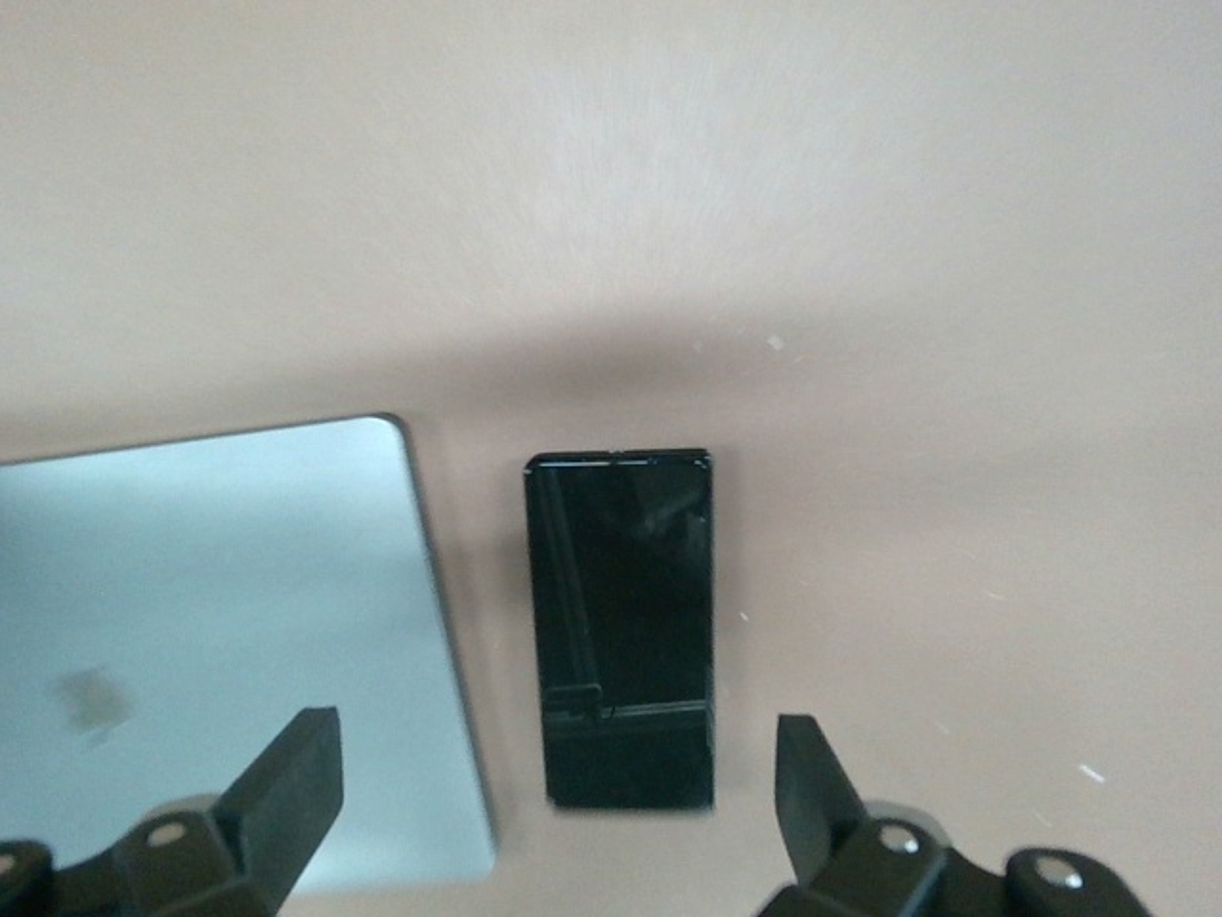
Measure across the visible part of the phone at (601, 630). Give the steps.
Physical span ≈ 6.9 cm
Opposite edges: (535, 631), (710, 629)
Apparent span = √((710 - 535)² + (631 - 629)²) = 175 px
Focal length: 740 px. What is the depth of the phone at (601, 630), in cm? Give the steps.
Distance from the camera = focal length · physical span / apparent span = 740 · 6.9 / 175 = 29.2 cm
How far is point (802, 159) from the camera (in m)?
0.253
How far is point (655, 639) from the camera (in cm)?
29.1
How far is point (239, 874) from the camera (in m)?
0.108
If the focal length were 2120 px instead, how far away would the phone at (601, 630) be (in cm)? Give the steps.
Distance from the camera = focal length · physical span / apparent span = 2120 · 6.9 / 175 = 83.6 cm
